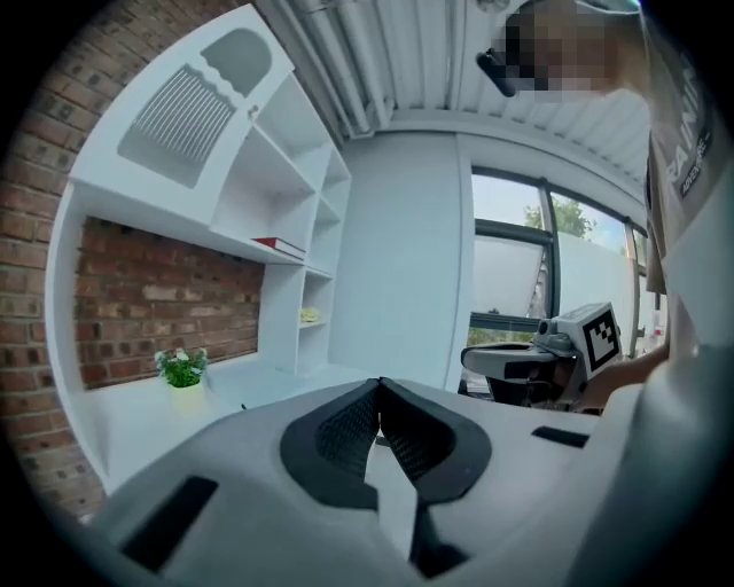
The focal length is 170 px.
(1) I want to know how far pixel <276, 383> is from the camera. Report lengths in centimeters. No need to be exact.
Solution: That's 54 centimetres.
(2) Give the depth of pixel <533, 299> relative to the camera. Report lengths in centimeters. No need to be exact.
Solution: The camera is 128 centimetres from pixel <533, 299>.
(3) Pixel <474, 323>: less than 90 centimetres from camera? (yes/no)
Solution: no
(4) So which is further, pixel <297, 202> or pixel <462, 177>?
Solution: My answer is pixel <462, 177>.
(5) which one closer to camera, pixel <293, 169> or pixel <522, 269>?
Solution: Pixel <293, 169>.
(6) How far is pixel <462, 177> away from pixel <297, 202>? Report lengths in centimeters. No need to be exact.
Solution: About 126 centimetres.
